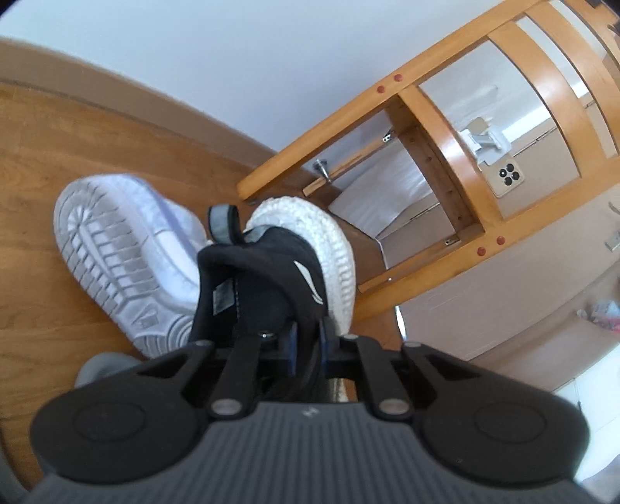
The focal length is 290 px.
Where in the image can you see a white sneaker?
(116,252)

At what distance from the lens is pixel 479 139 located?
1.193 feet

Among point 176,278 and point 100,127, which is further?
point 100,127

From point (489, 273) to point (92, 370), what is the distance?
993 mm

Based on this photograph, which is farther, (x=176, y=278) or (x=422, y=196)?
(x=422, y=196)

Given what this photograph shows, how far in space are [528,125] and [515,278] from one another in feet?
2.06

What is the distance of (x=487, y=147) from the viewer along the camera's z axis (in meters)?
0.36

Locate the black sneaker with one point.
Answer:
(267, 279)

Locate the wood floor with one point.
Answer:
(47, 163)

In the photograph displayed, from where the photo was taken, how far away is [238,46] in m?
0.32

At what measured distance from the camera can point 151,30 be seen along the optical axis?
0.23m

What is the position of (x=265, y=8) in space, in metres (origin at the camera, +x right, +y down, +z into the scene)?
(-0.061, -0.325, 0.274)

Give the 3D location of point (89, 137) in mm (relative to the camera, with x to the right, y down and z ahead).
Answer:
(-283, -147, 261)

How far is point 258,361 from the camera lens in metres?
0.08

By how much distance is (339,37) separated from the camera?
1.181 feet

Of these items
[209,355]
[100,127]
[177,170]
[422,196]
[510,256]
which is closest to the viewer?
[209,355]

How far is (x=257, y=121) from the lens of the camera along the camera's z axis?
481mm

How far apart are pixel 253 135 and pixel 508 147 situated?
45.9 cm

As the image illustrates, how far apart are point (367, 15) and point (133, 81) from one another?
0.36 m

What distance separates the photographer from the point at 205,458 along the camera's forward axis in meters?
0.04
